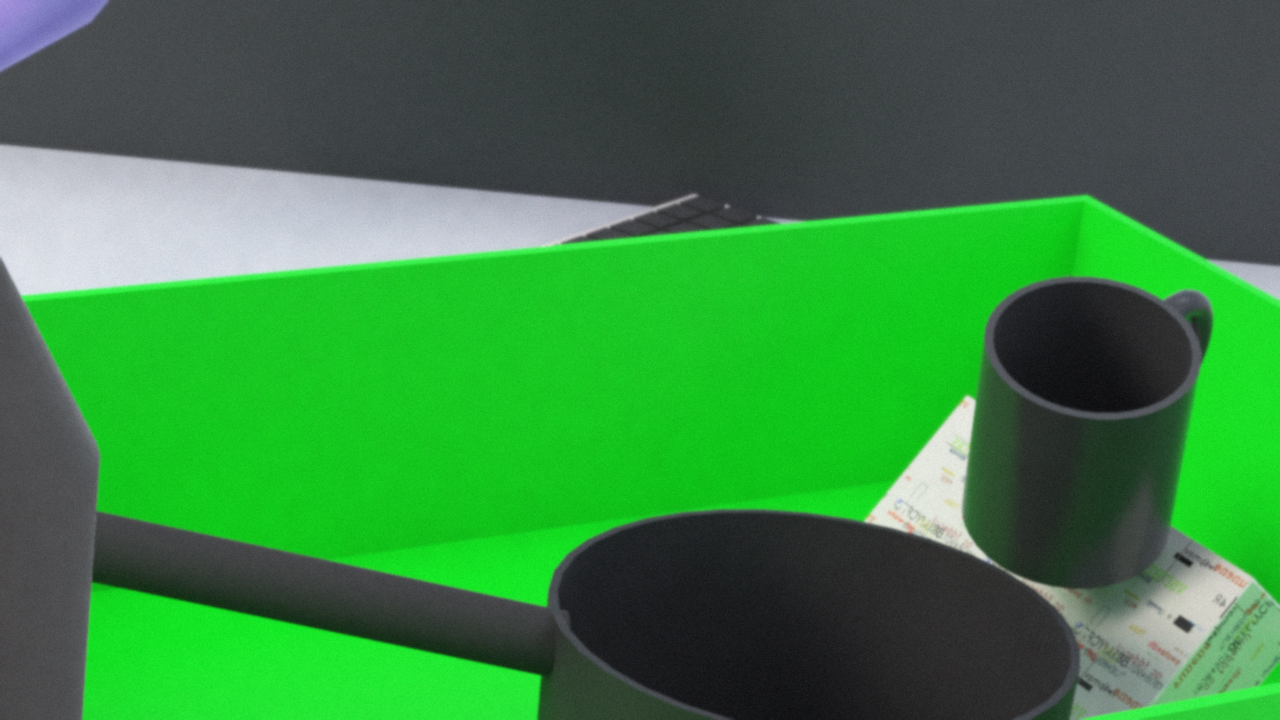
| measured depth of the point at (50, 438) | 0.9 m |
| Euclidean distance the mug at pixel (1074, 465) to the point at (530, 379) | 0.3 m |
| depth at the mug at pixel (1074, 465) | 1.2 m |
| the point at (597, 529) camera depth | 1.5 m |
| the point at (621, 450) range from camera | 1.5 m |
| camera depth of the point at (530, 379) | 1.4 m |
